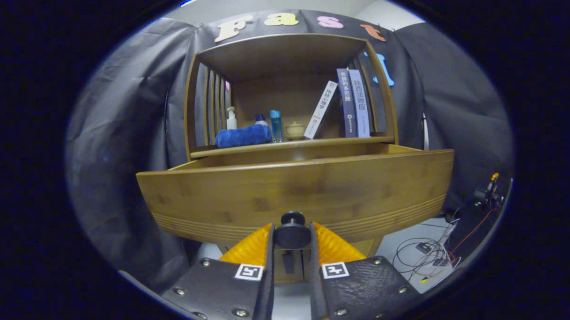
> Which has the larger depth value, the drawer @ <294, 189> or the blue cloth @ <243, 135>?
the blue cloth
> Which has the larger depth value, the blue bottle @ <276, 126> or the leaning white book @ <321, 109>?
the blue bottle
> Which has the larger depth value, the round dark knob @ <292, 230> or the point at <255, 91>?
the point at <255, 91>
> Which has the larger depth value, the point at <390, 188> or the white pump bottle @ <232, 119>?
the white pump bottle @ <232, 119>
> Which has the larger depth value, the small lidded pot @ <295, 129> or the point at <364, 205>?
the small lidded pot @ <295, 129>
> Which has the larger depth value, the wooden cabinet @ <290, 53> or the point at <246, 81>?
the point at <246, 81>
